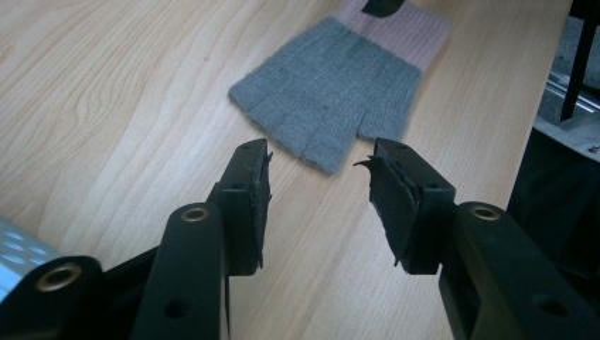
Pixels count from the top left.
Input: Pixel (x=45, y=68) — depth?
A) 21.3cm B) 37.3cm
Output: A
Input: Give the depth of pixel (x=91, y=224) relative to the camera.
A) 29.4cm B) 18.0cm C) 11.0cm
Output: B
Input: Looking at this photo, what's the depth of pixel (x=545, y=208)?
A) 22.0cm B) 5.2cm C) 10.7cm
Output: A
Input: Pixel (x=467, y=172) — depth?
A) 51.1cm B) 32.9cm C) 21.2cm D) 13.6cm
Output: C
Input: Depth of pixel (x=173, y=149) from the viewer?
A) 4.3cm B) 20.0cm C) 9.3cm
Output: B
